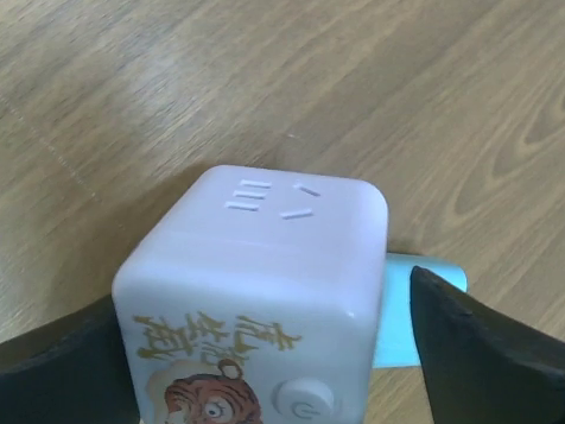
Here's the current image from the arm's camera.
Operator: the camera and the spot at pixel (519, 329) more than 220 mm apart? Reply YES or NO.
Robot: NO
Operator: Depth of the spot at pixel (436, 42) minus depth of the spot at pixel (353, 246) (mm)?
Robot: 82
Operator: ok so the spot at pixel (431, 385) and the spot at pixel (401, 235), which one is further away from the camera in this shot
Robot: spot at pixel (401, 235)
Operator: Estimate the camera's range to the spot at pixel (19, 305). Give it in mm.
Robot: 144
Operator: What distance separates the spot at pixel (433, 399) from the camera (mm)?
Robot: 123
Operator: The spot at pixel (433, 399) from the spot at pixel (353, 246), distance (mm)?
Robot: 52
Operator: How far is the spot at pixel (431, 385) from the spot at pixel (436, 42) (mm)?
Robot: 133
